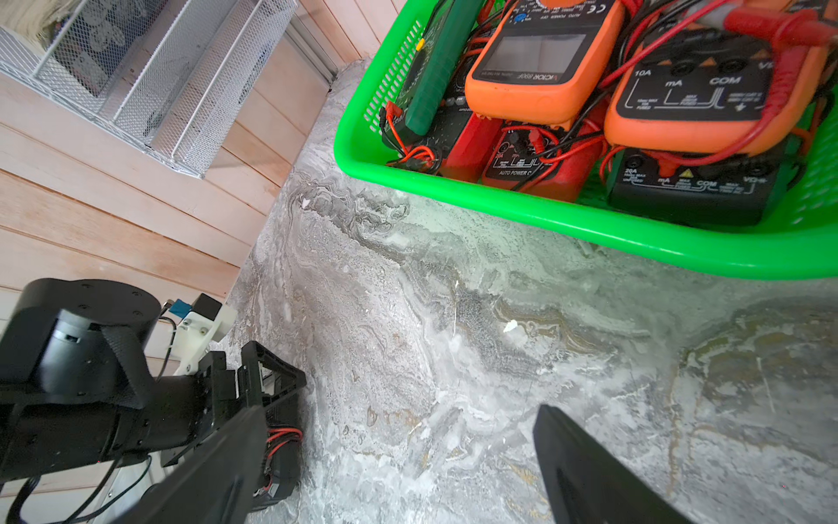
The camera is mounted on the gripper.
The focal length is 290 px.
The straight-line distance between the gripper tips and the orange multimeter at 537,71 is 21cm.
